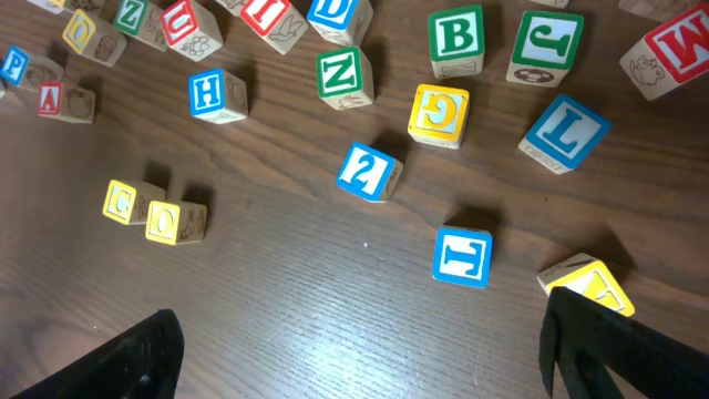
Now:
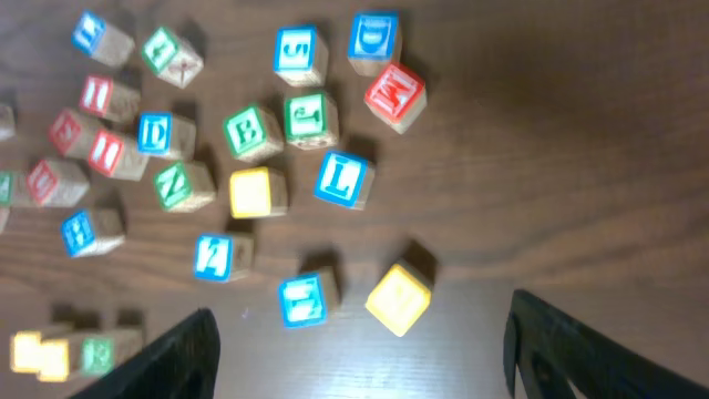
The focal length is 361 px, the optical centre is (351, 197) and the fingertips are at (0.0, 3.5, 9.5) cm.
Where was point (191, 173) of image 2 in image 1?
[363, 65]
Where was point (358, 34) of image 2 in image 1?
out of view
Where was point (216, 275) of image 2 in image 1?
[364, 191]
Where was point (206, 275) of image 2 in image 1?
[351, 187]
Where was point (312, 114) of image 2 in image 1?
[559, 39]
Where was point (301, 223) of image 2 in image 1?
[472, 166]
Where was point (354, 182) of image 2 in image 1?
[586, 140]
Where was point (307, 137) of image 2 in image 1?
[539, 66]
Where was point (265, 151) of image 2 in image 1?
[467, 66]
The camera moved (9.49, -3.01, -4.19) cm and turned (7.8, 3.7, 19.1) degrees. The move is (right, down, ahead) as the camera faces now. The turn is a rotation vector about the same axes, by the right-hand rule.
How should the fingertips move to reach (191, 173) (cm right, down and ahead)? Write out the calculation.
Same point in image 1: (363, 65)
Lens distortion: small
With the camera's turn undone = (363, 65) rotated by (-7.8, -3.7, -19.1) degrees = (306, 124)
Shift in x = 306 - 191 = 115 px
Pixels from centre = 306 - 351 = -45 px
Depth = (focal length * move right - pixels from centre * move ahead) / shift = (361 * 9.49 - (-45) * (-4.19)) / 115 = (3425.89 - 188.55) / 115 = 3237.34 / 115 = 28.2 cm
Right of the camera = (x - centre x) * depth / focal length = (191 - 351) * 28.2 / 361 = -12.5 cm
Down from the camera = (y - centre y) * depth / focal length = (173 - 197) * 28.2 / 361 = -1.9 cm
From the fingertips = (right, down, depth) - fingertips = (-12.5, -1.9, 28.2) - (0.0, 3.5, 9.5) = (-12.5, -5.4, 18.7) cm
Between the fingers? no
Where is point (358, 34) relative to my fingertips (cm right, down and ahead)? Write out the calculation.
Same point in image 1: out of view, so can't triangulate
Estimated depth ~ 24.3 cm
Right of the camera = (x - centre x) * depth / focal length = (358 - 351) * 24.3 / 361 = 0.5 cm
Down from the camera = (y - centre y) * depth / focal length = (34 - 197) * 24.3 / 361 = -11.0 cm
From the fingertips = (right, down, depth) - fingertips = (0.5, -11.0, 24.3) - (0.0, 3.5, 9.5) = (0.5, -14.5, 14.8) cm
Between the fingers? no
